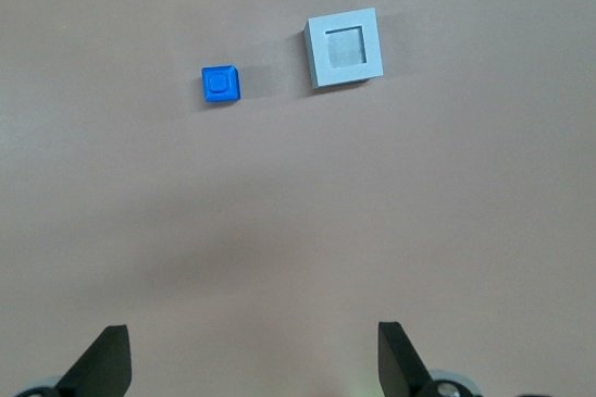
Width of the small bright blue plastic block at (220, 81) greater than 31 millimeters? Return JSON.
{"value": true}
